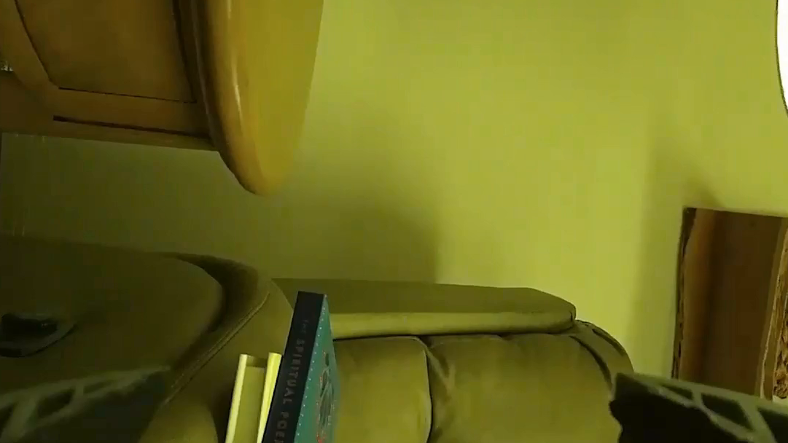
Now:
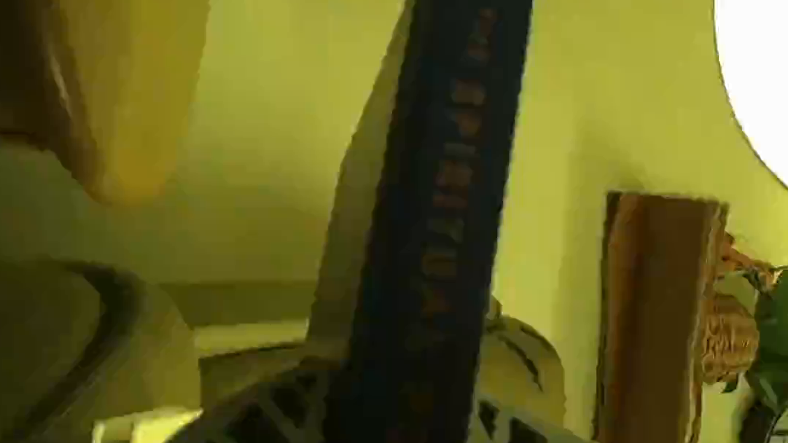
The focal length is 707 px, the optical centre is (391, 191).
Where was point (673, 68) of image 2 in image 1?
[749, 87]
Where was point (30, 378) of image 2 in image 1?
[171, 337]
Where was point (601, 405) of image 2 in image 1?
hidden
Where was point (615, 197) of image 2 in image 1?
[691, 212]
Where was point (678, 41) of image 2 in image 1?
[754, 61]
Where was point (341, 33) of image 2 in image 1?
[427, 53]
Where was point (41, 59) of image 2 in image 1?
[223, 75]
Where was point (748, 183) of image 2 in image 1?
out of view
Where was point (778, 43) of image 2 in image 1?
out of view
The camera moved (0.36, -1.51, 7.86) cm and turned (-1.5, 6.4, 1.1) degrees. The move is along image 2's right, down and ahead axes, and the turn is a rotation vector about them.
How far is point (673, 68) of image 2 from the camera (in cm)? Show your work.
In image 1: (749, 87)
Lens distortion: too large to triangulate
Depth by eye ≈ 133.6 cm
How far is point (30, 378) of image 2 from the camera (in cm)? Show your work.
In image 1: (171, 337)
Lens distortion: too large to triangulate
Depth by eye ≈ 39.8 cm
